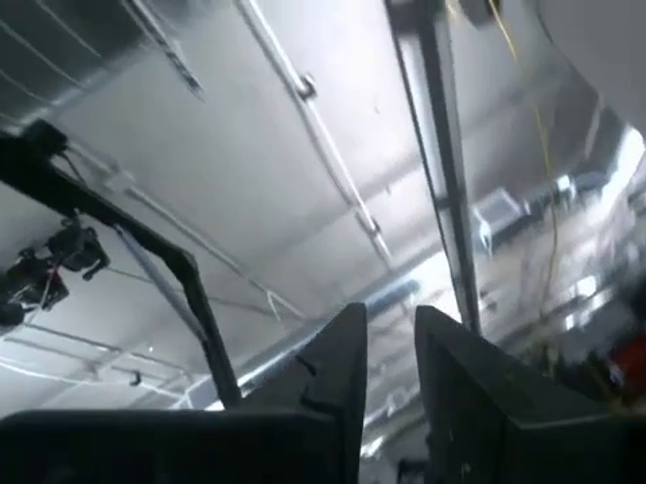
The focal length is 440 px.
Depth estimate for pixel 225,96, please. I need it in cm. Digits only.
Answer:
215.4
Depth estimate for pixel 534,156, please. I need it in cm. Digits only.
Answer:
302.0
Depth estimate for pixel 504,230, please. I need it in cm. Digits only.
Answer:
358.8
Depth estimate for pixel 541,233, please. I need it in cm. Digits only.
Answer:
373.8
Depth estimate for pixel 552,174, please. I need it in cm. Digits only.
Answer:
324.7
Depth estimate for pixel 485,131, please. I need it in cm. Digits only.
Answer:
273.1
